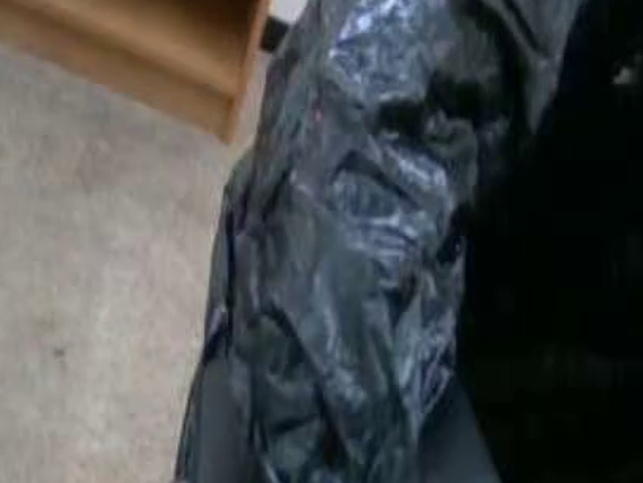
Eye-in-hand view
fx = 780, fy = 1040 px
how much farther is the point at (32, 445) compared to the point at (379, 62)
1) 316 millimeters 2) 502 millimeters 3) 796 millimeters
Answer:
2)
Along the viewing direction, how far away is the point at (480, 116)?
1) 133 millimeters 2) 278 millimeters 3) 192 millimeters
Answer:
1)
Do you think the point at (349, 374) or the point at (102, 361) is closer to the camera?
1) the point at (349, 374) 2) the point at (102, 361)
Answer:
1)
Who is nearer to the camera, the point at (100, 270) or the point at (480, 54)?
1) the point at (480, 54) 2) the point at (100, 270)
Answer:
1)
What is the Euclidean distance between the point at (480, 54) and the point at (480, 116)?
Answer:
8 millimeters
